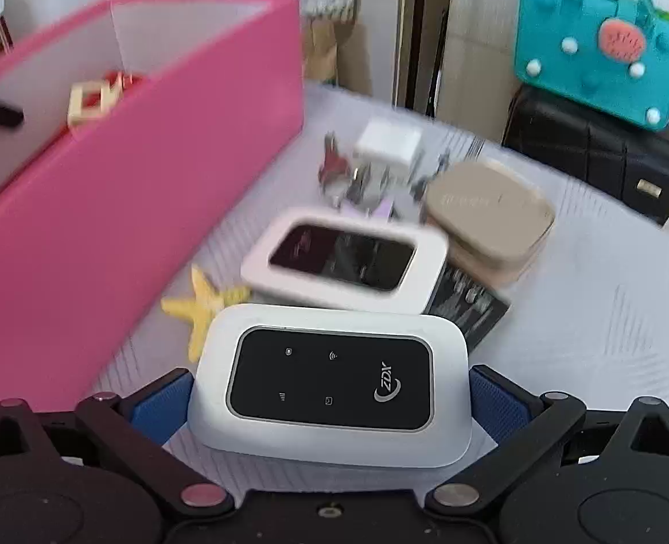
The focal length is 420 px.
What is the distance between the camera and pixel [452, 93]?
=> About 937mm from the camera.
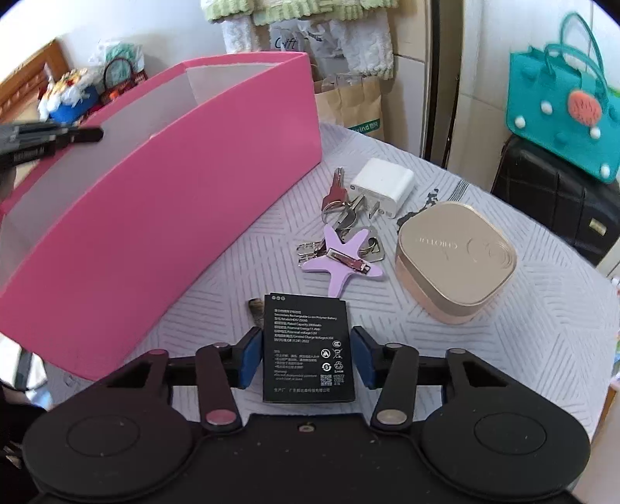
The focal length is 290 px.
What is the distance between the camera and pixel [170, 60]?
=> About 947mm from the camera.
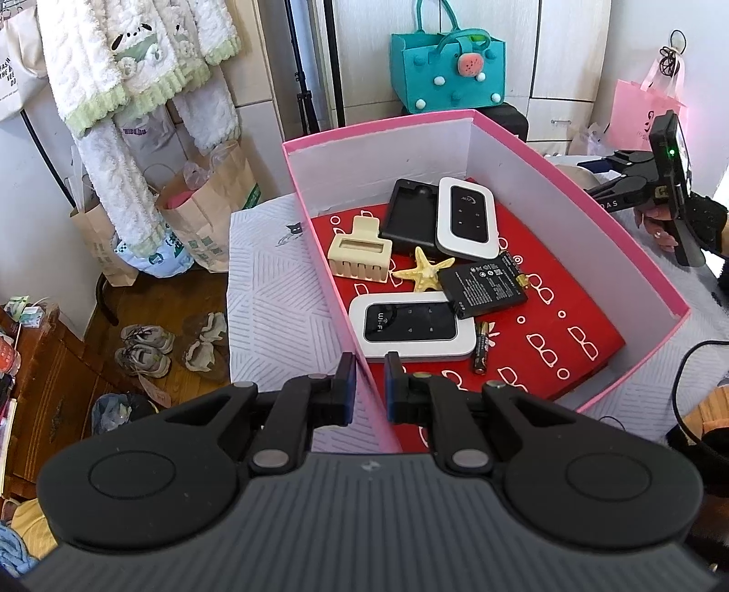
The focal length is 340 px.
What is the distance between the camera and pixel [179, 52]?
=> About 564mm from the camera.
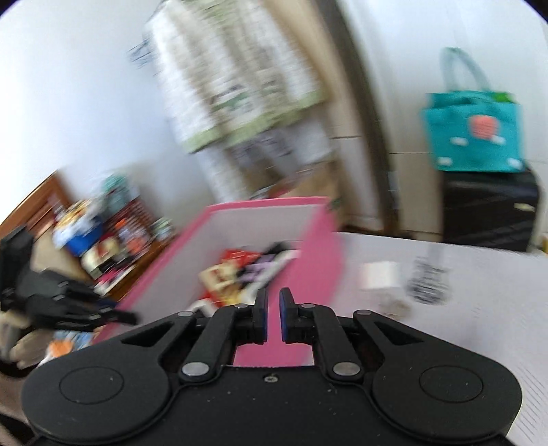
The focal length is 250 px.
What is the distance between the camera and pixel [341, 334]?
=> About 72mm from the camera.
